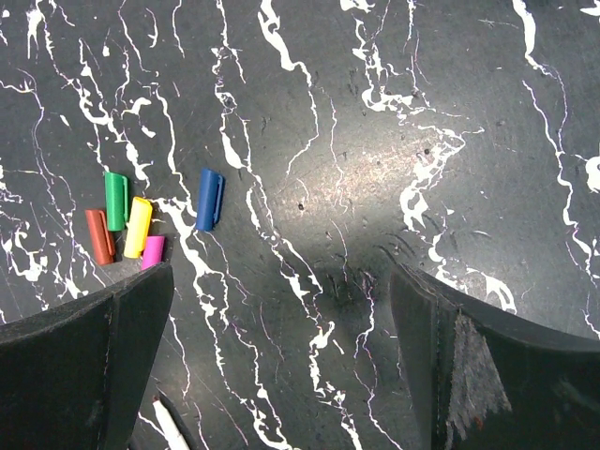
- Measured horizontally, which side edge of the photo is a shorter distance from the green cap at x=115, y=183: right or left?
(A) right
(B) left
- B
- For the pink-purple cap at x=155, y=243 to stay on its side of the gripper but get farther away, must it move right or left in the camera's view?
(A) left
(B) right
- A
